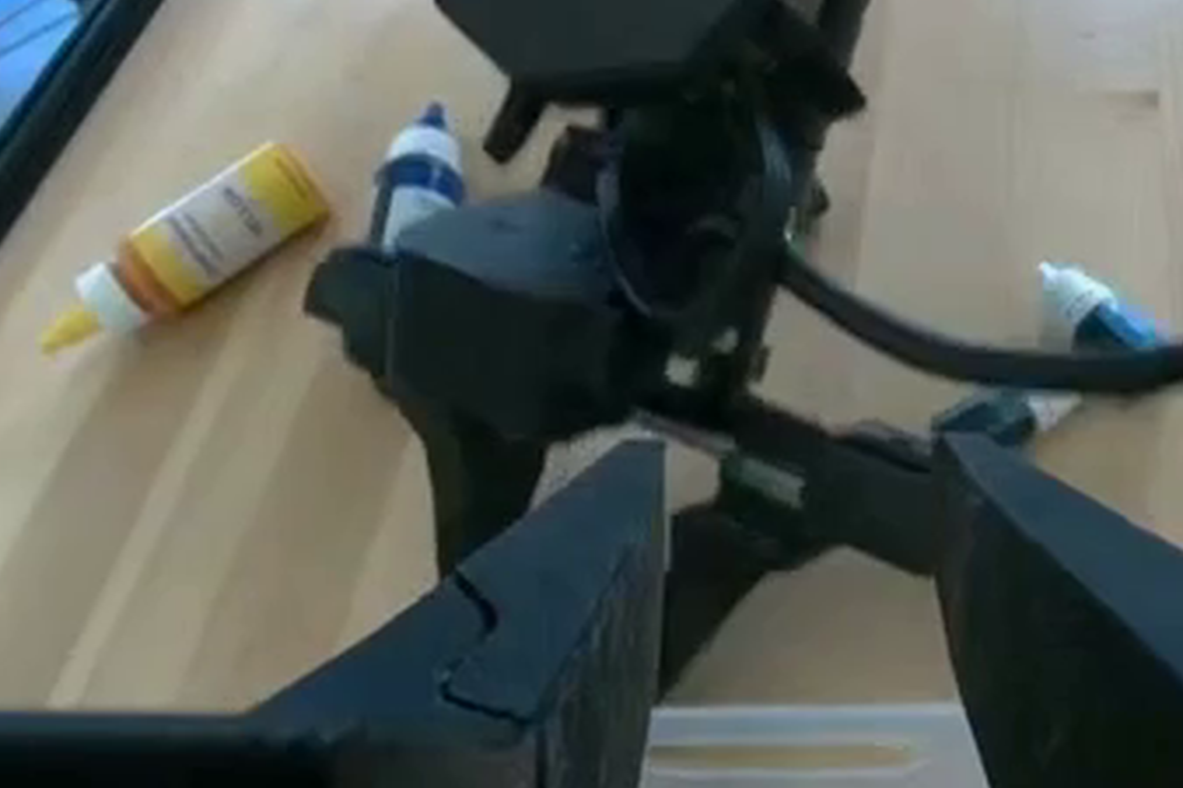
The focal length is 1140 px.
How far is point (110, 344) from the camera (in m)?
0.449
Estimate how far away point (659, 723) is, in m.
0.300
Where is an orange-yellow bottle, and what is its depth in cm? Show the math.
Pixel: (257, 204)
Endpoints: (42, 346), (305, 173)
Span in pixels = sqrt((305 - 42)**2 + (346 - 173)**2) = 315 px
Physical span ~ 11.9 cm
Depth = focal length * physical span / span in pixels = 1140 * 11.9 / 315 = 43.1 cm
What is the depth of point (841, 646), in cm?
30.0
